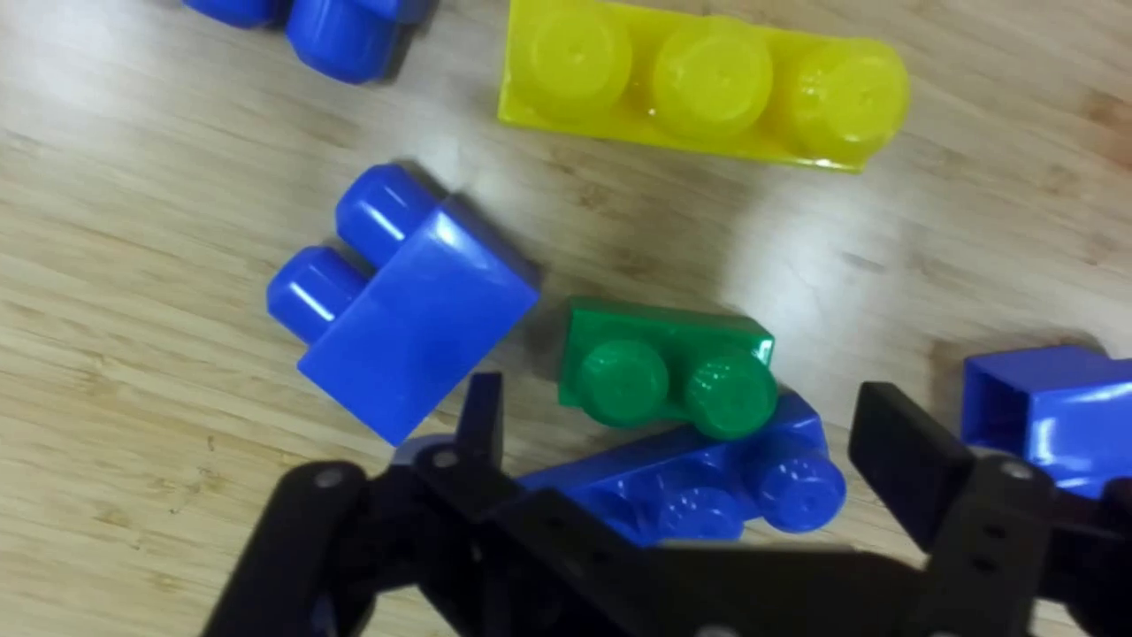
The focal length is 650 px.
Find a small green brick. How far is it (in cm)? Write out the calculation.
Location: (664, 354)
Edge pixels: (561, 357), (776, 384)
Size in pixels = sqrt((776 - 561)^2 + (384 - 357)^2) = 217 px
Real size ≈ 6.1 cm
Depth = focal length * real size / size in pixels = 650 * 6.1 / 217 = 18.3 cm
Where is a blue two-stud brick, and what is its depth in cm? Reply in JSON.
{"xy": [424, 326], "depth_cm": 17.7}
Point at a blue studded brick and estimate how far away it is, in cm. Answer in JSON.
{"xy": [707, 487], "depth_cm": 19.2}
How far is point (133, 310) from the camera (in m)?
0.20
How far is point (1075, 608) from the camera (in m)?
0.12
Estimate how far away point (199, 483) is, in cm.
22.4
